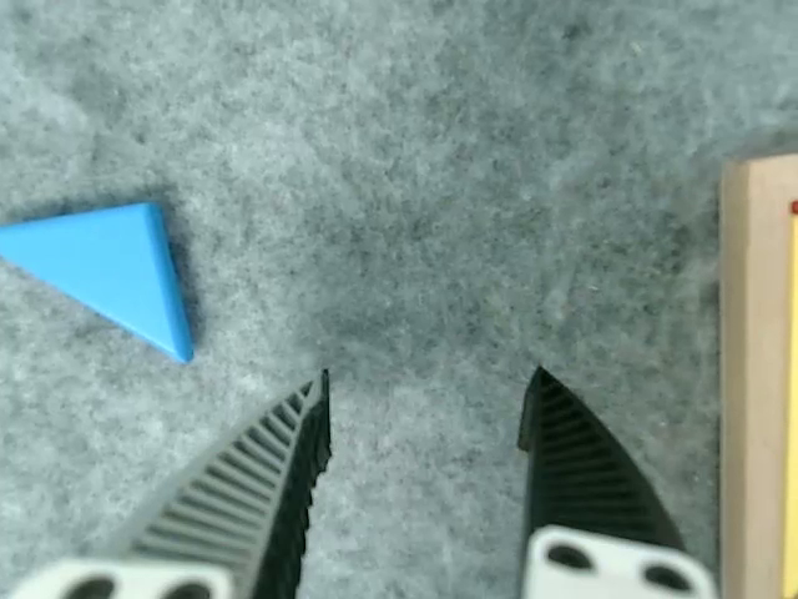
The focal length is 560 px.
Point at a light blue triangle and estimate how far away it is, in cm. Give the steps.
Position in the image: (112, 270)
Edges: (88, 306), (148, 203)
Span in pixels = √((148 - 88)² + (306 - 203)²) = 119 px
Actual span ≈ 2.4 cm
Depth = focal length × actual span / span in pixels = 560 × 2.4 / 119 = 11.3 cm
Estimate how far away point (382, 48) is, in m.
0.109
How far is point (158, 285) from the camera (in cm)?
11.3
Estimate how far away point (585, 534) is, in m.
0.076
